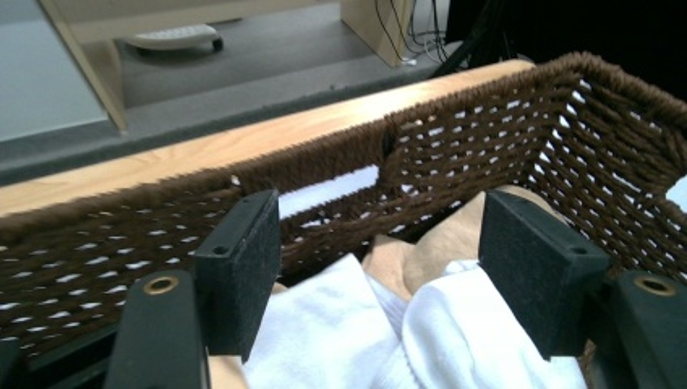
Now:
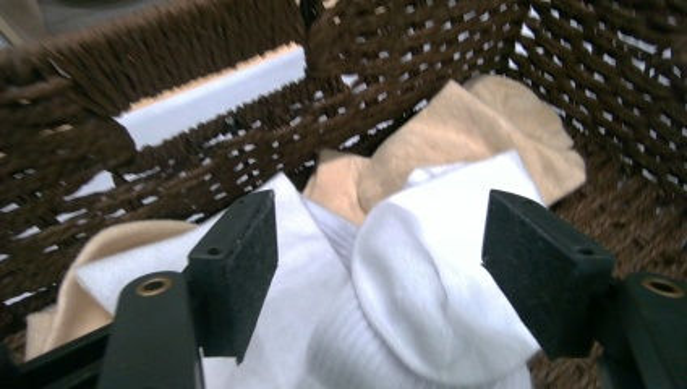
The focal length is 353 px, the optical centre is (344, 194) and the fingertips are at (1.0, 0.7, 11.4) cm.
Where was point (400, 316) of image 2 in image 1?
[439, 375]
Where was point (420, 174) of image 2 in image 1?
[455, 265]
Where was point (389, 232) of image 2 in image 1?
[432, 310]
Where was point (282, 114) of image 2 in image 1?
[356, 209]
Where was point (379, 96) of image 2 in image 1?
[427, 199]
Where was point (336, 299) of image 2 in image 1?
[389, 357]
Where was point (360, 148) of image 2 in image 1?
[406, 235]
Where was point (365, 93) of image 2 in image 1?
[417, 198]
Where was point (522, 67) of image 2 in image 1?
[540, 182]
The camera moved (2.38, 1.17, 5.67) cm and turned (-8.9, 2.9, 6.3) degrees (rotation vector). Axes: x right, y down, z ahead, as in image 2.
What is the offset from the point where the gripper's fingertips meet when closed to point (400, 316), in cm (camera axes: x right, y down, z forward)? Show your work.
In image 1: (439, 375)
Lens distortion: small
With the camera's turn undone = (439, 375) rotated by (8.9, -2.9, -6.3) degrees = (430, 299)
Shift in x = 430 - 400 = 30 px
Pixels from centre = 430 - 344 = 86 px
Depth = (focal length * move right - pixels from centre * move ahead) / shift = (353 * 2.38 - 86 * 5.67) / 30 = (840.14 - 487.62) / 30 = 352.52 / 30 = 11.8 cm
Right of the camera = (x - centre x) * depth / focal length = (400 - 344) * 11.8 / 353 = 1.9 cm
Down from the camera = (y - centre y) * depth / focal length = (316 - 194) * 11.8 / 353 = 4.1 cm
From the fingertips = (right, down, depth) - fingertips = (1.9, 4.1, 11.8) - (1.0, 0.7, 11.4) = (0.9, 3.4, 0.4) cm
Between the fingers? no
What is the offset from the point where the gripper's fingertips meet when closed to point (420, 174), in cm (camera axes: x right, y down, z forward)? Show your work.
In image 1: (455, 265)
Lens distortion: small
With the camera's turn undone = (455, 265) rotated by (8.9, -2.9, -6.3) degrees = (438, 198)
Shift in y = 198 - 174 = 24 px
Pixels from centre = 198 - 194 = 4 px
Depth = (focal length * move down - pixels from centre * move ahead) / shift = (353 * 1.17 - 4 * 5.67) / 24 = (413.01 - 22.68) / 24 = 390.33 / 24 = 16.3 cm
Right of the camera = (x - centre x) * depth / focal length = (420 - 344) * 16.3 / 353 = 3.5 cm
Down from the camera = (y - centre y) * depth / focal length = (174 - 194) * 16.3 / 353 = -0.9 cm
From the fingertips = (right, down, depth) - fingertips = (3.5, -0.9, 16.3) - (1.0, 0.7, 11.4) = (2.5, -1.6, 4.9) cm
Between the fingers? no
